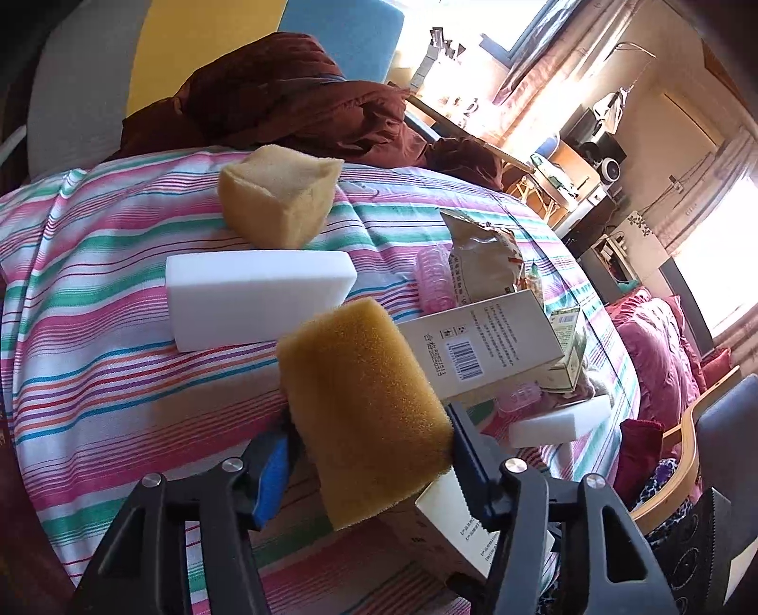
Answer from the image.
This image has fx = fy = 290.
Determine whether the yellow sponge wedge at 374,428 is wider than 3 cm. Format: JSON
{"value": true}
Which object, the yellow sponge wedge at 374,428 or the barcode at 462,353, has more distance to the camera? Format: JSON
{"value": "barcode"}
